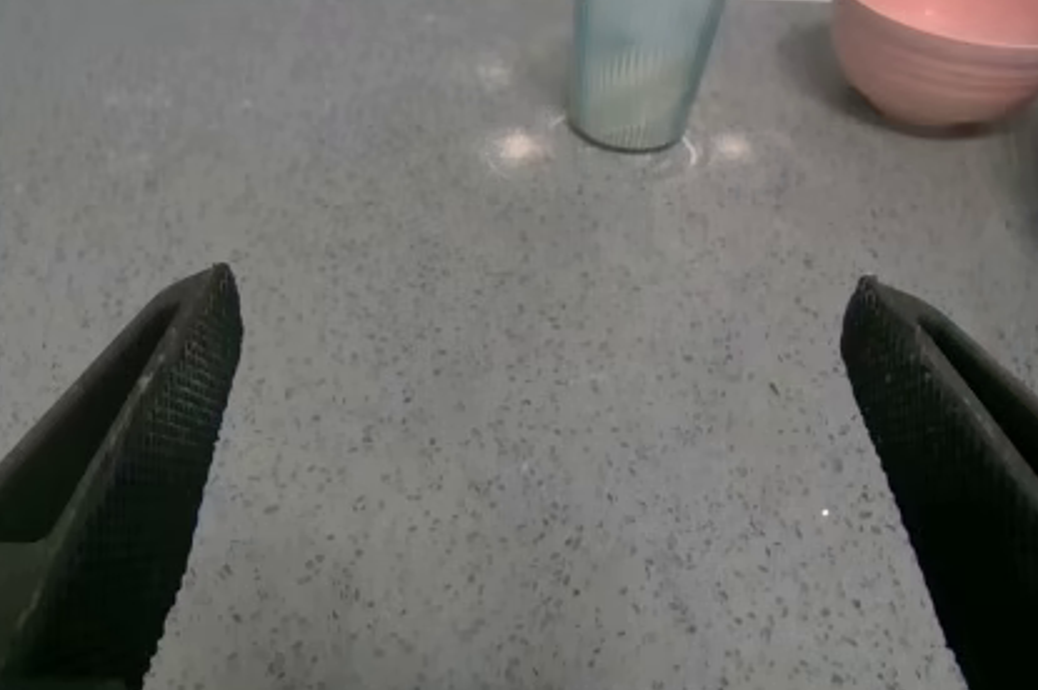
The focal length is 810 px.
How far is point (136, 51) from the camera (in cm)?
54.5
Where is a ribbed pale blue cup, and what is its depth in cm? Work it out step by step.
Pixel: (639, 61)
Edge pixels: (577, 28), (714, 34)
Size in pixels = √((714 - 577)² + (34 - 28)²) = 137 px
Actual size ≈ 7.1 cm
Depth = focal length · actual size / size in pixels = 810 · 7.1 / 137 = 42.0 cm
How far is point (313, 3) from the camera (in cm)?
60.2
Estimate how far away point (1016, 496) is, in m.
0.08
